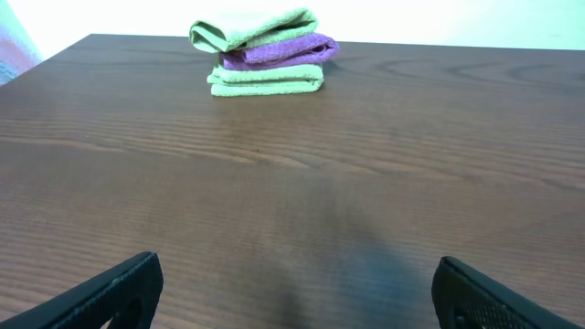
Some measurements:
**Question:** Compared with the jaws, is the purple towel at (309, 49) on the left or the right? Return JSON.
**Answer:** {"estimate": "right"}

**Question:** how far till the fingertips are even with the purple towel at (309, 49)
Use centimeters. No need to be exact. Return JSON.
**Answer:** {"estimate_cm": 38}

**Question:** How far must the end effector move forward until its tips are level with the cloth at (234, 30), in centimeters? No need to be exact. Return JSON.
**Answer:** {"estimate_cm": 32}

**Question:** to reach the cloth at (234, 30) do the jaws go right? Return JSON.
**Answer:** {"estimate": false}

